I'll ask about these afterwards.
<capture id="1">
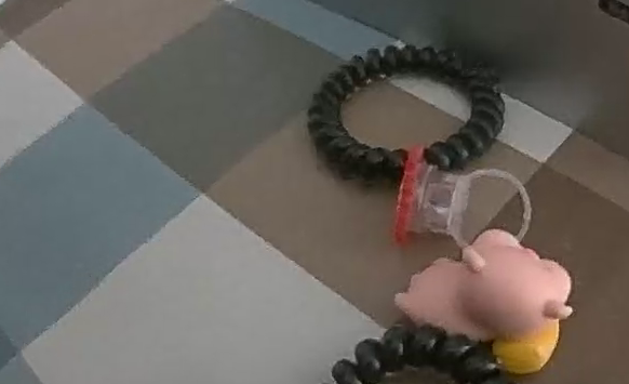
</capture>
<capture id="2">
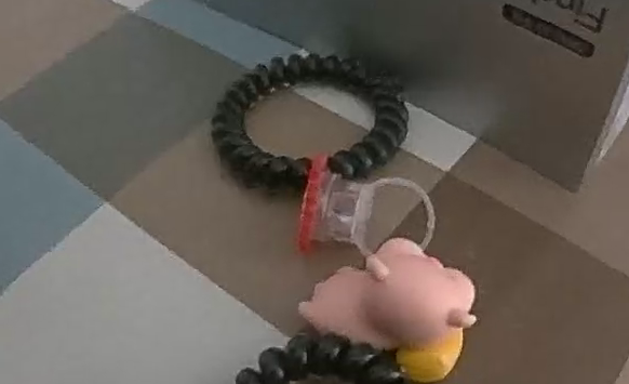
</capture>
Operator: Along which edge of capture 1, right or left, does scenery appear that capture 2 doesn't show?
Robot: Left.
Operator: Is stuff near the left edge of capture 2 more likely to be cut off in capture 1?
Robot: No.
